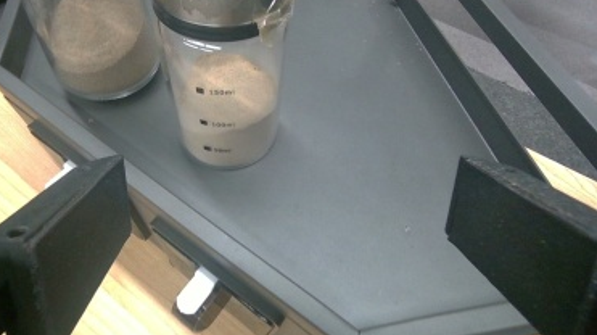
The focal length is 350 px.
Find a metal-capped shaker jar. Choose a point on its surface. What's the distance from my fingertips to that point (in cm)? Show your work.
Where the fingertips would meet: at (284, 165), depth ≈ 11.2 cm
Metal-capped shaker jar: at (226, 73), depth ≈ 13.7 cm
Ahead = object depth - fingertip depth = 13.7 - 11.2 = 2.5 cm
Right of the fingertips ≈ -2.1 cm
Down from the fingertips ≈ -3.5 cm
Total distance = √(ahead² + right² + down²) = √(2.5² + (-2.1)² + (-3.5)²) = 4.8 cm
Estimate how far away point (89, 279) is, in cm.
7.4
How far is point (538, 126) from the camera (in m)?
1.244
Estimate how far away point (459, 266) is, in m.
0.166
